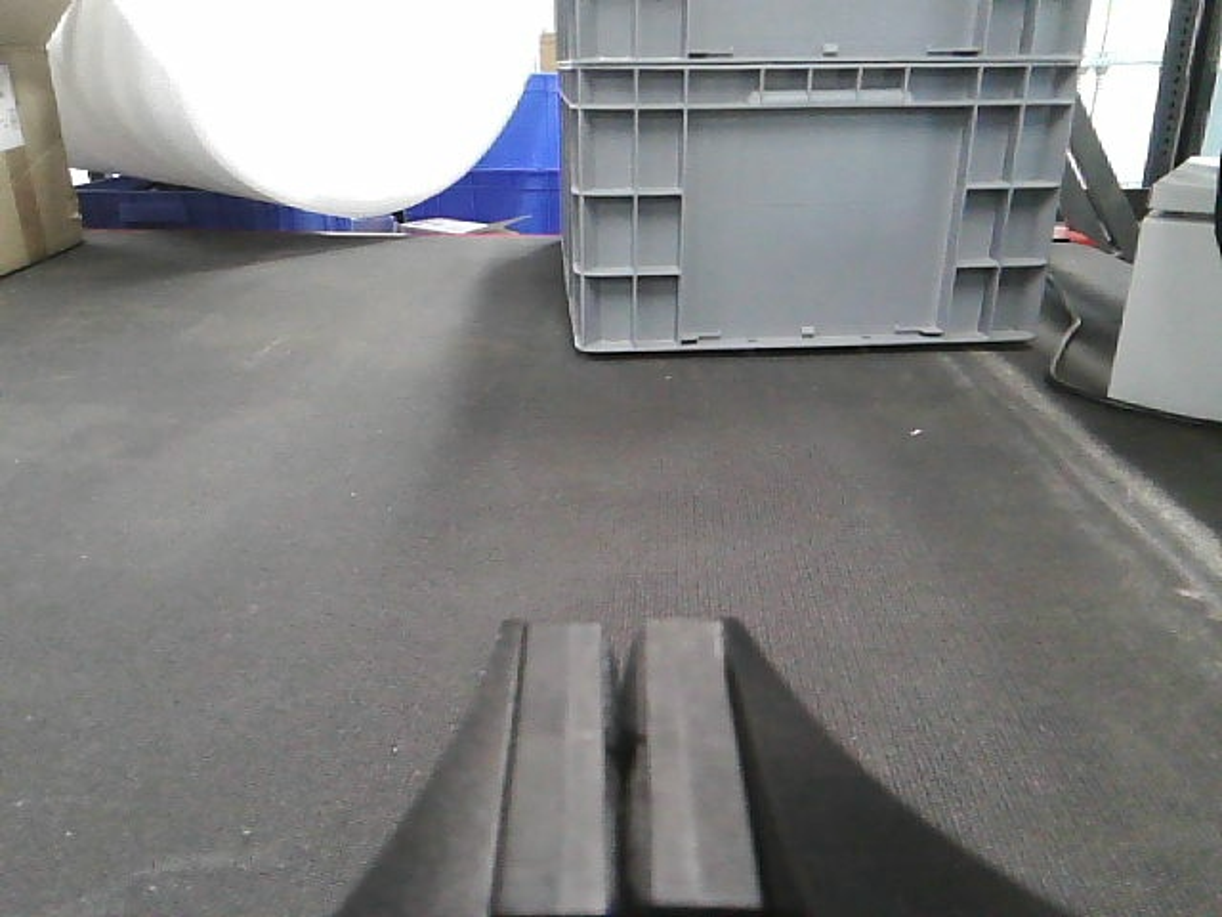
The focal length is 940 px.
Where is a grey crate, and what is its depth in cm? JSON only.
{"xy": [783, 205], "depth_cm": 75.4}
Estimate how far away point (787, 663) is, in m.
0.392
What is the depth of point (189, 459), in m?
0.600
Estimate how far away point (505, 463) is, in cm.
59.2
